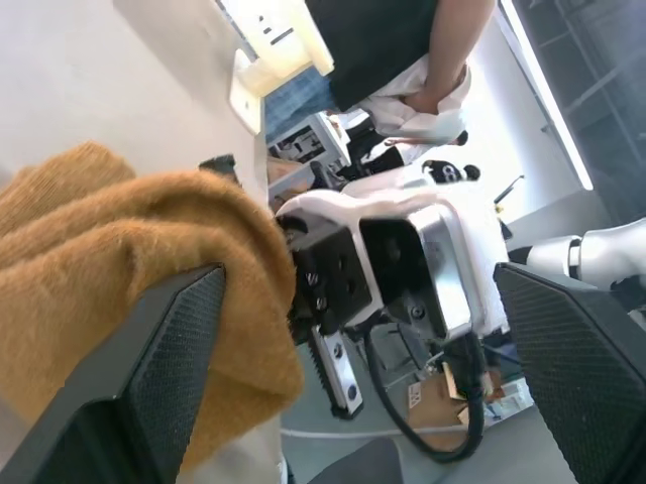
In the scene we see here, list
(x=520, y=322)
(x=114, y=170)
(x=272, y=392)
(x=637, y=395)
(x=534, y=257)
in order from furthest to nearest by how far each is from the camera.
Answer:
(x=534, y=257)
(x=114, y=170)
(x=272, y=392)
(x=520, y=322)
(x=637, y=395)

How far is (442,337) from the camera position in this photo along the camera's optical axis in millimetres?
123

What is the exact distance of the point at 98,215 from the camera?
0.091 meters

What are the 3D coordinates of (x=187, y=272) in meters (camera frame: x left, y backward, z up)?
(0.030, -0.087, -0.007)

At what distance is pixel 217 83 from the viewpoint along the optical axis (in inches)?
15.24

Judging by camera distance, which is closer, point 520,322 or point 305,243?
point 520,322

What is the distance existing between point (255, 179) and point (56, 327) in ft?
0.937

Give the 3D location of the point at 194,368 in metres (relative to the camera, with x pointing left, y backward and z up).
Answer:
(0.026, -0.079, -0.025)

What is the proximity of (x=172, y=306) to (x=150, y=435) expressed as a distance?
0.021m

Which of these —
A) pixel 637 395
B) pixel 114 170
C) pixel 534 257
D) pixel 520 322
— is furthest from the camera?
pixel 534 257

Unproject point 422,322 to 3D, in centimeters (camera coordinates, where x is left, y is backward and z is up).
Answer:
(-3.3, -13.1, -2.7)

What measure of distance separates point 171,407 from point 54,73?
18.1cm

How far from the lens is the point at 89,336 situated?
9.0cm

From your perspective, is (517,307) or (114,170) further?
(114,170)

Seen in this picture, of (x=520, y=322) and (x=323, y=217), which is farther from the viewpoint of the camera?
(x=323, y=217)

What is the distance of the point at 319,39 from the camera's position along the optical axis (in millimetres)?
334

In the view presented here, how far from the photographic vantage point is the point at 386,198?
0.474ft

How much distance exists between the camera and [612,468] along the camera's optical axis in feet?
0.202

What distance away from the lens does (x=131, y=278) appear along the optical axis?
89mm

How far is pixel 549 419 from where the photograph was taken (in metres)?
0.078

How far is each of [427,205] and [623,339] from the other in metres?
0.070

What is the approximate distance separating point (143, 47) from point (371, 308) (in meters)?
0.249

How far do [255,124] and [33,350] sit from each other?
368mm
